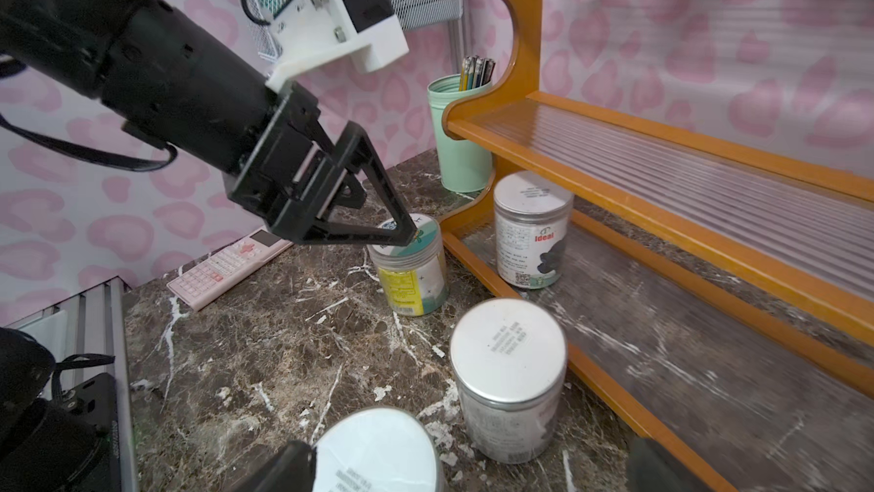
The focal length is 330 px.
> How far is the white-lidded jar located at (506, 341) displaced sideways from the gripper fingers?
right by 28 millimetres
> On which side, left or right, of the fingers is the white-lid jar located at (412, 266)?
left
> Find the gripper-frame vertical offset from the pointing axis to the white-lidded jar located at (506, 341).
down by 61 millimetres
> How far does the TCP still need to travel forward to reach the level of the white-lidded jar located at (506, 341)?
132 millimetres
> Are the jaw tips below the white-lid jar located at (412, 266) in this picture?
yes
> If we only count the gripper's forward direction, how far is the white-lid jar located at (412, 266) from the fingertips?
253 millimetres
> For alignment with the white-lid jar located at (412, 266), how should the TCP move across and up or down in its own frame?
left by 60 millimetres; down by 63 millimetres
